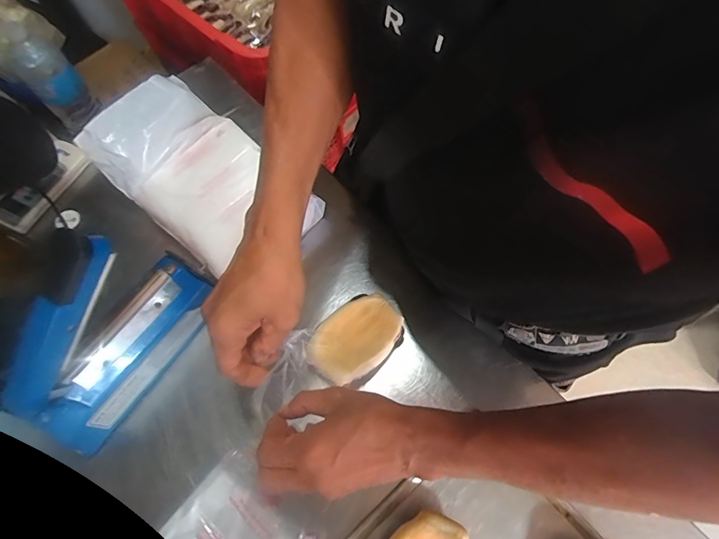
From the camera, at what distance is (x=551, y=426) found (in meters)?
0.291

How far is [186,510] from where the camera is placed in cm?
43.1

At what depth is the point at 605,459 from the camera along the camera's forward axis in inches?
10.27

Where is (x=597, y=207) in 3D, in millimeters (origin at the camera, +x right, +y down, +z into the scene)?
(109, -28, 190)

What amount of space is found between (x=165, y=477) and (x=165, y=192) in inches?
12.54

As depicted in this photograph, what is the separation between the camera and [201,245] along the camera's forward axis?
1.632 ft

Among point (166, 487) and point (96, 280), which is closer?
point (96, 280)

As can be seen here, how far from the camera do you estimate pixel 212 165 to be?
530 mm

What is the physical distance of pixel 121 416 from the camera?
47.1 cm

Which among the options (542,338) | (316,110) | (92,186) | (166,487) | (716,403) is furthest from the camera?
(92,186)

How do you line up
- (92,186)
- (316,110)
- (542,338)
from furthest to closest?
(92,186) > (542,338) > (316,110)

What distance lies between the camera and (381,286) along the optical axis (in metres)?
0.518

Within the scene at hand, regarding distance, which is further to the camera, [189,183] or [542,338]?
[189,183]

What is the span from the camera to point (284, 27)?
32.1 centimetres

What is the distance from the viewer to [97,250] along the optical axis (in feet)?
1.148

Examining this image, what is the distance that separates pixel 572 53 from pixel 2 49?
103.3cm

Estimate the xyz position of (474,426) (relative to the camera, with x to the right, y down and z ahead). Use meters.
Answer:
(0.085, 0.116, 0.311)

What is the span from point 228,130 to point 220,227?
142 millimetres

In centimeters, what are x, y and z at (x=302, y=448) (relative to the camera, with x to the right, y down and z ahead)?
(-4.2, 13.4, 32.1)

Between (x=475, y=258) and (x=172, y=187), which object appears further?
(x=172, y=187)

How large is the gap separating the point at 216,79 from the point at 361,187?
1.086 feet

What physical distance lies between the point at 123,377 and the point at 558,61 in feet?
1.514

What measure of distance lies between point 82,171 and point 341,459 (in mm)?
536
